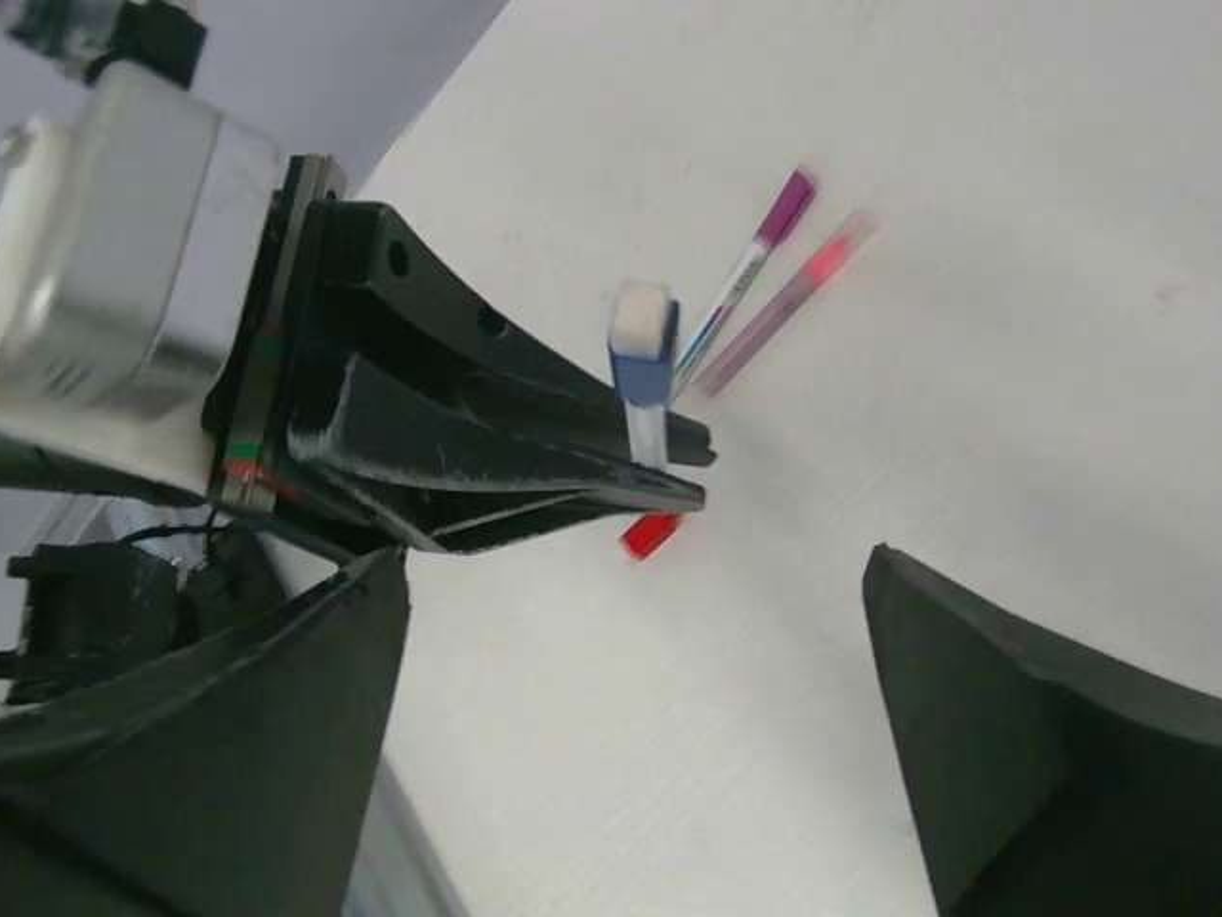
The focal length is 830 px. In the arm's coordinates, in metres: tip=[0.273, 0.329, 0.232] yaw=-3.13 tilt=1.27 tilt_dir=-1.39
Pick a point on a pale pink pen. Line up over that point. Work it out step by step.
Pale pink pen: pixel (827, 258)
Spot straight below the gripper: (916, 672)
Offset right in the picture ≈ -0.018 m
Offset up in the picture ≈ 0.192 m
Picture right, in the arm's axes = (cos(yaw), sin(yaw)) = (cos(-3.13), sin(-3.13)) = (-1.000, -0.012)
Picture up, in the arm's axes = (-sin(yaw), cos(yaw)) = (0.012, -1.000)
Move = offset right × picture right + offset up × picture up = -0.018 × (-1.000, -0.012) + 0.192 × (0.012, -1.000) = (0.020, -0.192) m
Target = tip + move = (0.273, 0.329) + (0.020, -0.192) = (0.293, 0.137) m
Length of the move = √(0.020² + (-0.192)²) = 0.193 m
Lined up to begin with (within 0.02 m)? 0.193 ≥ 0.02, so no
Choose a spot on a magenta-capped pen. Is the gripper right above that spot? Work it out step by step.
Magenta-capped pen: pixel (795, 199)
Spot straight below the gripper: (916, 672)
Offset right in the picture ≈ -0.030 m
Offset up in the picture ≈ 0.229 m
Picture right, in the arm's axes = (cos(yaw), sin(yaw)) = (cos(-3.13), sin(-3.13)) = (-1.000, -0.012)
Picture up, in the arm's axes = (-sin(yaw), cos(yaw)) = (0.012, -1.000)
Move = offset right × picture right + offset up × picture up = -0.030 × (-1.000, -0.012) + 0.229 × (0.012, -1.000) = (0.033, -0.229) m
Target = tip + move = (0.273, 0.329) + (0.033, -0.229) = (0.306, 0.100) m
Length of the move = √(0.033² + (-0.229)²) = 0.231 m
Lined up (within 0.02 m)? 0.231 ≥ 0.02, so no
